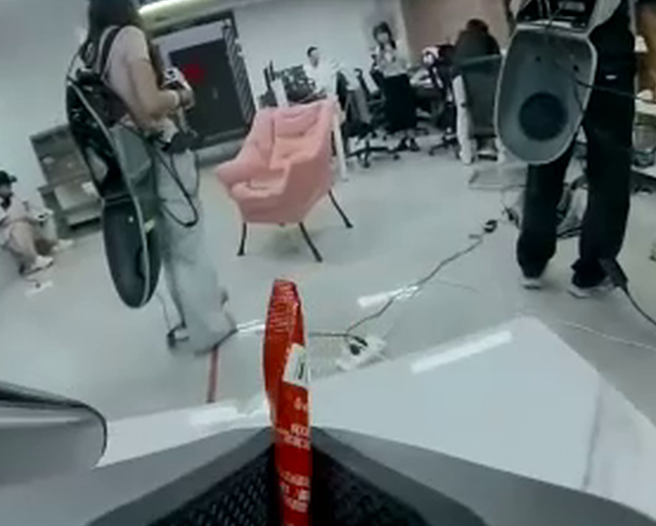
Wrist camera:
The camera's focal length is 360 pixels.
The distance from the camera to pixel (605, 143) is 1.10m.
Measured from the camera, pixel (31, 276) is 2.75m away.
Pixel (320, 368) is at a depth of 1.29m.
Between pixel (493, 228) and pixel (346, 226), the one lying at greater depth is pixel (346, 226).
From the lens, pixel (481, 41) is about 2.85m away.
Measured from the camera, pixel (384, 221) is 2.40m away.
